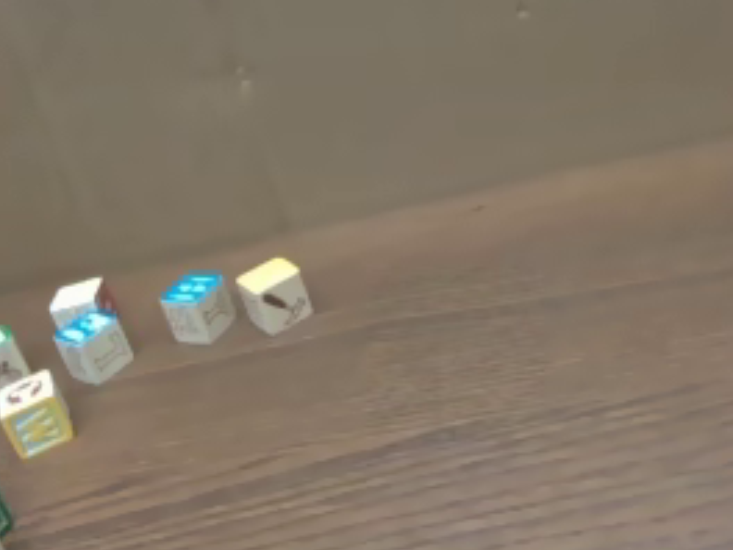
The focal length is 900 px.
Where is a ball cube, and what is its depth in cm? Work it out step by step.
Position in the image: (195, 301)
Endpoints: (185, 275), (211, 340)
Apparent size = √((211 - 185)² + (340 - 275)²) = 70 px
Actual size ≈ 4.2 cm
Depth = focal length · actual size / apparent size = 900 · 4.2 / 70 = 54.0 cm
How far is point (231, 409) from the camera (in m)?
0.469
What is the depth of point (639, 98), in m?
0.591
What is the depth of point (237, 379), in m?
0.493
